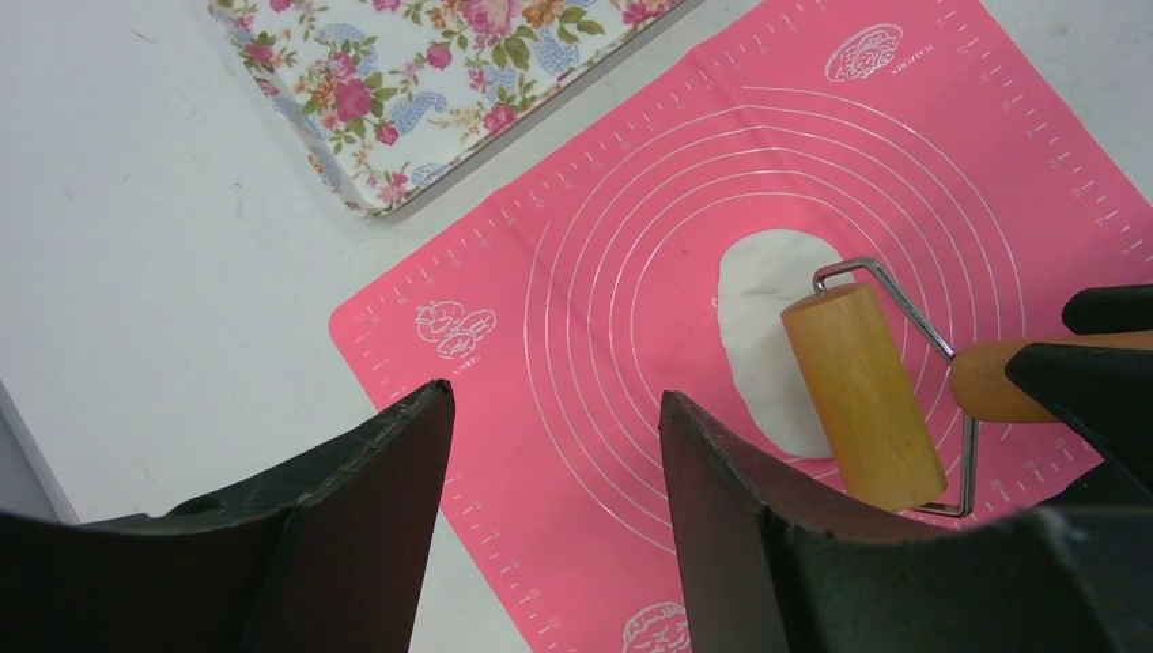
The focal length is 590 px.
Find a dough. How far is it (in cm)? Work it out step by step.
Pixel: (770, 261)
Opposite edges: (769, 440), (782, 228)
Span in the image = √((782 − 769)² + (440 − 228)²) = 212 px
Actual span ≈ 11.4 cm
Distance from the camera = focal length × actual span ÷ span in the image = 590 × 11.4 ÷ 212 = 31.7 cm
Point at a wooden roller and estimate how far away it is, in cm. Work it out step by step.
Pixel: (834, 323)
Opposite edges: (819, 418), (910, 383)
Span in the image = √((910 − 819)² + (418 − 383)²) = 97 px
Actual span ≈ 3.8 cm
Distance from the camera = focal length × actual span ÷ span in the image = 590 × 3.8 ÷ 97 = 23.1 cm
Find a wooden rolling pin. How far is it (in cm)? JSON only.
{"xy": [986, 393], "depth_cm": 18.7}
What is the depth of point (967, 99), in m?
0.314
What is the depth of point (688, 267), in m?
0.325
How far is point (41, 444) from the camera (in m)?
0.361
